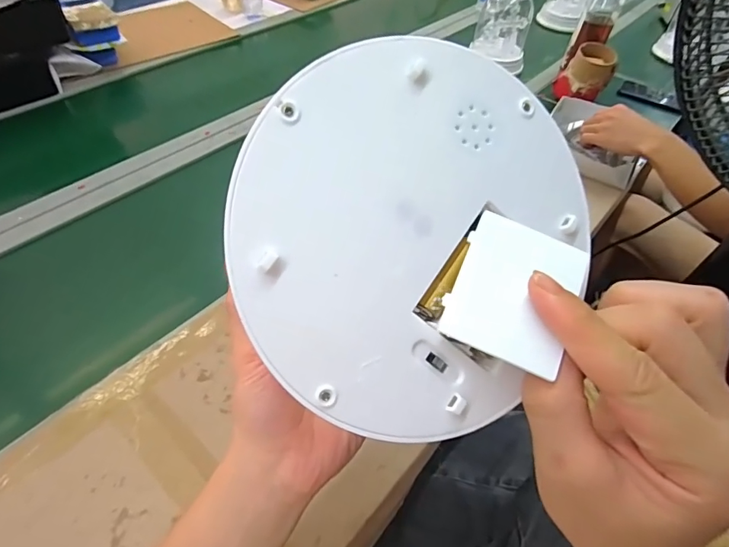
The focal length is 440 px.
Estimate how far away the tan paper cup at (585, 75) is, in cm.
101.9
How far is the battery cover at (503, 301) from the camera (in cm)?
17.4
